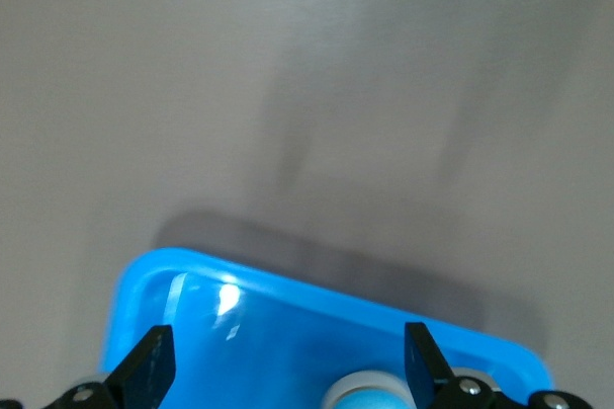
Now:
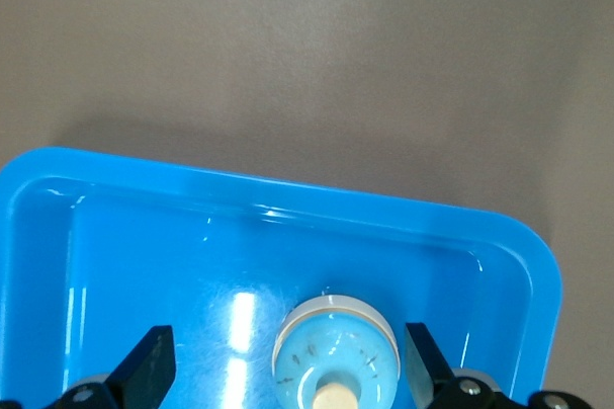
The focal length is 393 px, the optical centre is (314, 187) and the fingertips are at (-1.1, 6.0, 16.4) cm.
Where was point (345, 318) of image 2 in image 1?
[382, 393]
